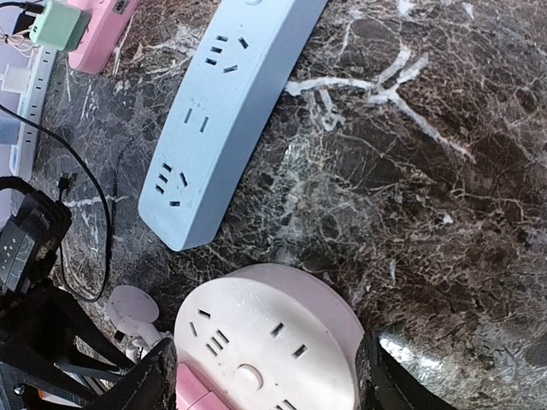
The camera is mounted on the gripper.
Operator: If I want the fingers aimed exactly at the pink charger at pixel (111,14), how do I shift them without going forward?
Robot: Left by 137 millimeters, up by 154 millimeters
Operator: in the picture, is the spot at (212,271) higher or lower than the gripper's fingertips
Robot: Higher
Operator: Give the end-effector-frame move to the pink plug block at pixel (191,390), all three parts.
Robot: Left by 40 millimeters, down by 57 millimeters, forward by 13 millimeters
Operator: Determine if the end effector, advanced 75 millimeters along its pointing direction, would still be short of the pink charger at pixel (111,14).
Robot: Yes
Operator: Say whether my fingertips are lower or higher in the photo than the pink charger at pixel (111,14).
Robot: Lower
